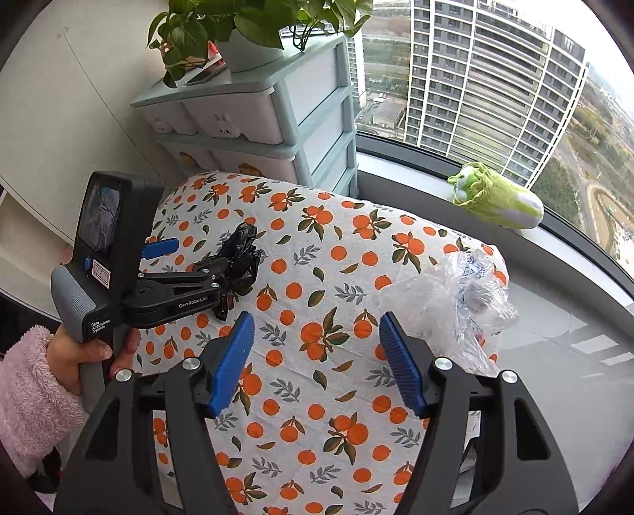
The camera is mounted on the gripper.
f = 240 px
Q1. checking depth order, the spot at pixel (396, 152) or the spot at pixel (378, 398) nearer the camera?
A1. spot at pixel (378, 398)

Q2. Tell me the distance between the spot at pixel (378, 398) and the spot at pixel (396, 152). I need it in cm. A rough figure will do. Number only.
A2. 100

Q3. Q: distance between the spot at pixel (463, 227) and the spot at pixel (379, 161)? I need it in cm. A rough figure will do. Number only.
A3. 47

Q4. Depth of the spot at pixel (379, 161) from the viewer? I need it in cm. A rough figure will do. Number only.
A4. 98

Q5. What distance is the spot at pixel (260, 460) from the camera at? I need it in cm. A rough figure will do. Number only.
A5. 21

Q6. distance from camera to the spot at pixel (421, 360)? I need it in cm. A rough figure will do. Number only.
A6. 8

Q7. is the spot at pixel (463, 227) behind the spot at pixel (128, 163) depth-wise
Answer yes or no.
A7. yes

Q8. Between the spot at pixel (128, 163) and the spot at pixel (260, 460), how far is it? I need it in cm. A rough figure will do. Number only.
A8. 102

